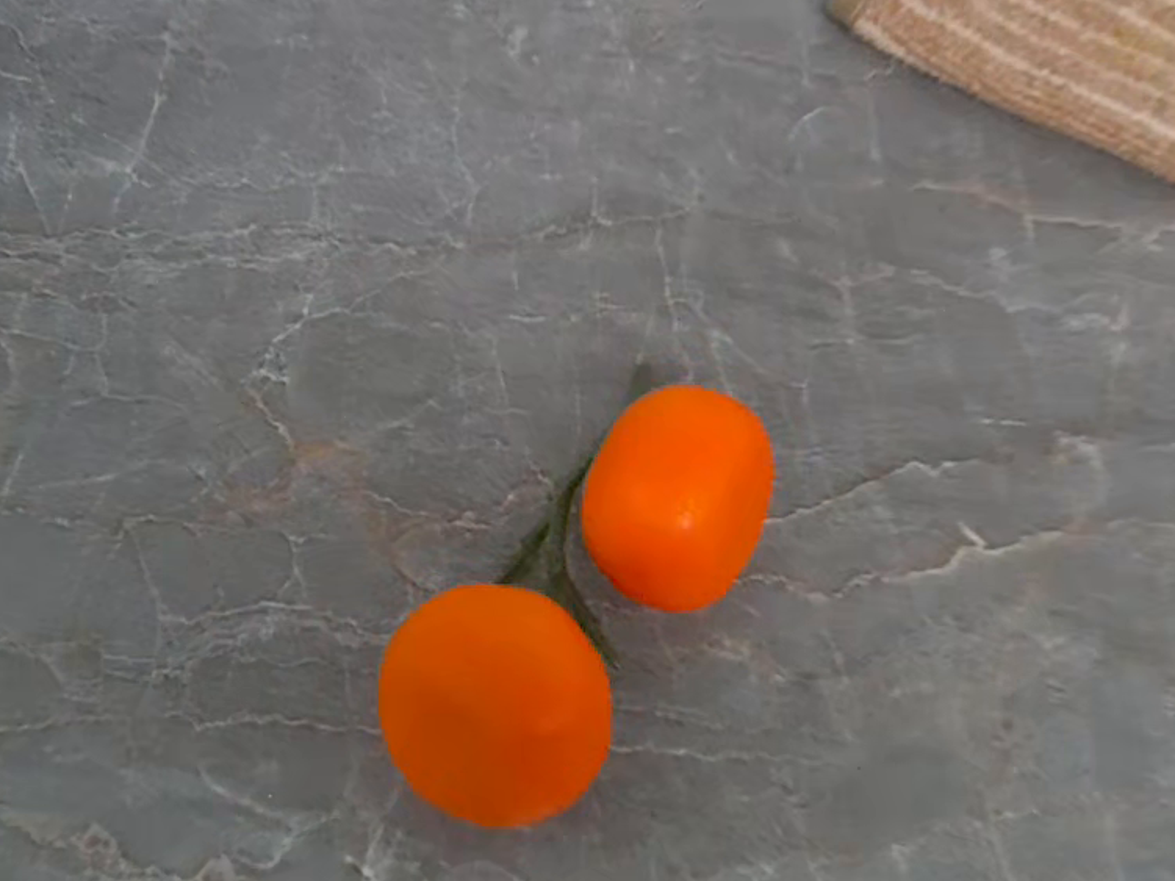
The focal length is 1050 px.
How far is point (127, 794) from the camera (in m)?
0.20
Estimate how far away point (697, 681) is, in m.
0.23
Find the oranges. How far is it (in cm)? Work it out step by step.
Position in the image: (493, 704)
Endpoints: (411, 789), (765, 434)
Size in pixels = √((765 − 411)² + (789 − 434)²) = 501 px
Real size ≈ 9.2 cm
Distance = focal length × real size / size in pixels = 1050 × 9.2 / 501 = 19.3 cm
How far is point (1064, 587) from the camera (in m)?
0.24
